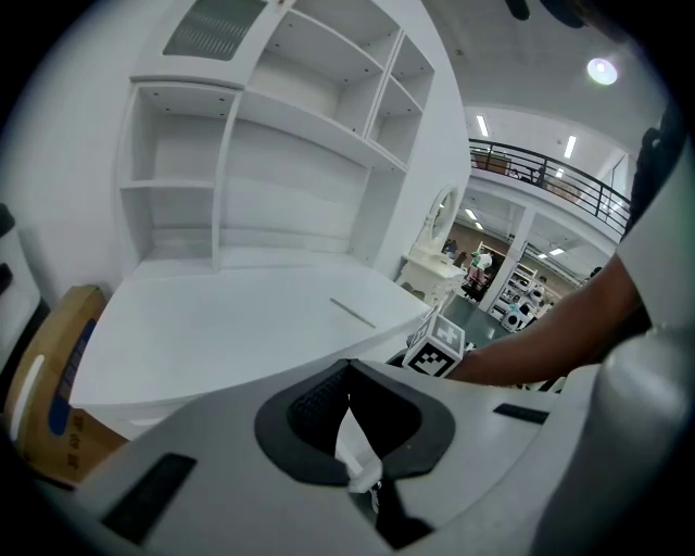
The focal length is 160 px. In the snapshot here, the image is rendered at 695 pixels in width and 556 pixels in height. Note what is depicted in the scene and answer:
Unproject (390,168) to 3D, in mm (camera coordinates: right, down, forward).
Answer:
(212, -530, 687)

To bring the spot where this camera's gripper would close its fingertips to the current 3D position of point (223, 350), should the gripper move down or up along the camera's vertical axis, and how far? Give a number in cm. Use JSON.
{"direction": "down", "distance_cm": 7.2}

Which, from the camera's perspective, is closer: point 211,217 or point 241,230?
point 211,217

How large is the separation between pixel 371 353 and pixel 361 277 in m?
0.324

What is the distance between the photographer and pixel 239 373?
21.6cm

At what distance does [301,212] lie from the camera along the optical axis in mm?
731

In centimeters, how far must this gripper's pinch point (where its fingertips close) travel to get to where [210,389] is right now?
24.2

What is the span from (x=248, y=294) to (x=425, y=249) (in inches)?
62.59

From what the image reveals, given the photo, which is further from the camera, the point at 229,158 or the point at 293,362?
the point at 229,158

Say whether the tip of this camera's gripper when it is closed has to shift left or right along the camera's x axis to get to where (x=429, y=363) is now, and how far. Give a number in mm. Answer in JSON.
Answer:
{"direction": "right", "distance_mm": 115}

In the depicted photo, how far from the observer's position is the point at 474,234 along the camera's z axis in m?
4.045

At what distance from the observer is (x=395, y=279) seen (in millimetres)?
1636

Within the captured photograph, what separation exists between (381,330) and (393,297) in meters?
0.242

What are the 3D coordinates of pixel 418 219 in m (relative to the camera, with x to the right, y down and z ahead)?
(0.659, -0.542, 1.378)

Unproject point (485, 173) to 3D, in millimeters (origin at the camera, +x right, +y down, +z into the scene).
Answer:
(3075, -2342, 2589)

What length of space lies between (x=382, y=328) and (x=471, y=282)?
4509mm

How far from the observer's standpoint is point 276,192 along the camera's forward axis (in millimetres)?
623

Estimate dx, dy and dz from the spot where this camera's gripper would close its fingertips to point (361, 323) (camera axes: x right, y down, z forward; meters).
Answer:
(0.032, 0.064, 0.321)

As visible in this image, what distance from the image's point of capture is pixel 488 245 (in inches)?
150.42

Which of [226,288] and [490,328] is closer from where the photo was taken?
[226,288]

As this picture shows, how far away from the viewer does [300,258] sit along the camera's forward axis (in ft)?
2.255

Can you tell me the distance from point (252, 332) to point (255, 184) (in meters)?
0.582

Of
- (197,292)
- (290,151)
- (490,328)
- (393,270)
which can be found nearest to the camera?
(197,292)

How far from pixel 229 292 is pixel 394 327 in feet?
1.520

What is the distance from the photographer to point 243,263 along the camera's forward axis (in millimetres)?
512

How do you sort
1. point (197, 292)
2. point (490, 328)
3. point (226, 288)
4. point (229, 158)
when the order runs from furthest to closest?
point (490, 328) → point (229, 158) → point (226, 288) → point (197, 292)

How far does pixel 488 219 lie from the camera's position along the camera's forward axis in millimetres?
3653
